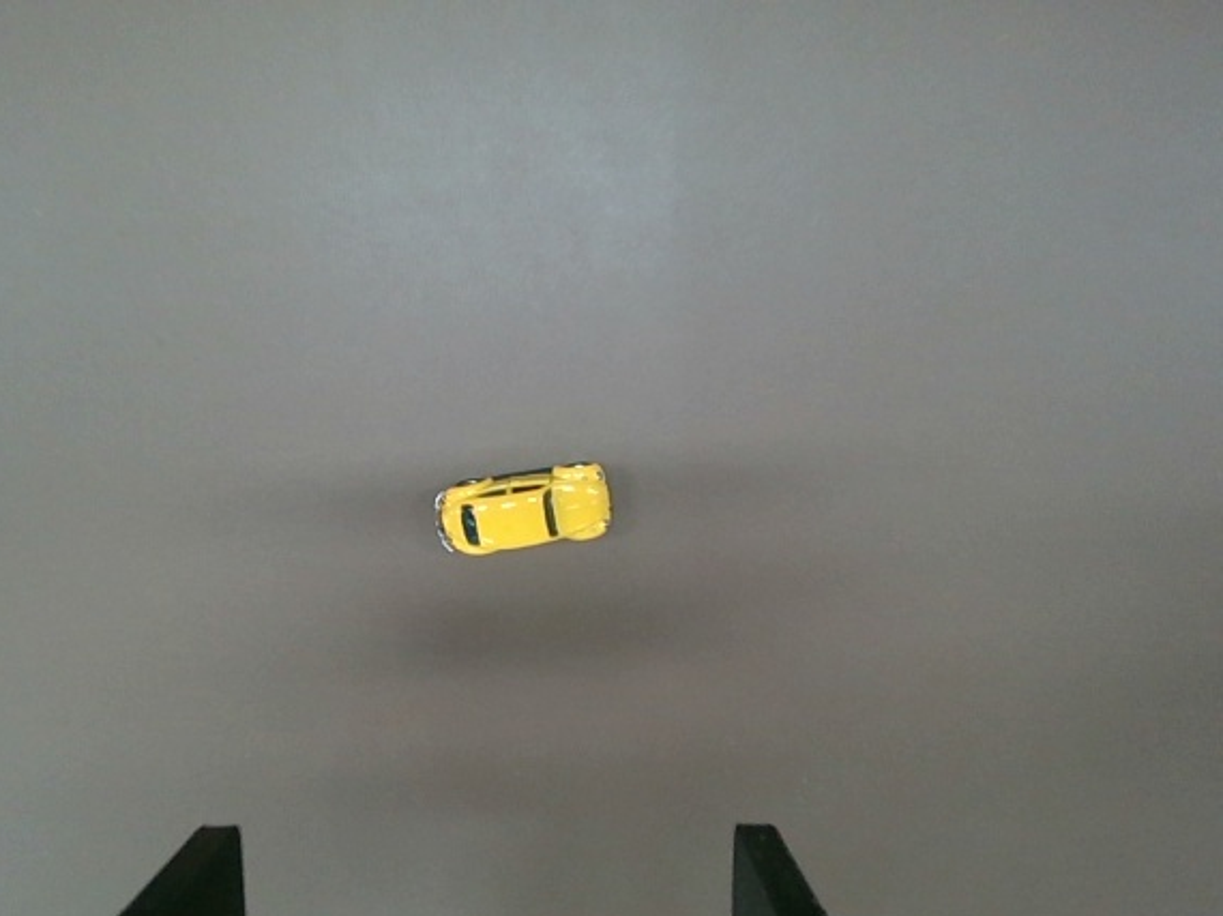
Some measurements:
In reality, the yellow beetle car near column 563, row 503 is 45 millimeters wide.
The overall length of the yellow beetle car near column 563, row 503 works out to 110 millimeters.
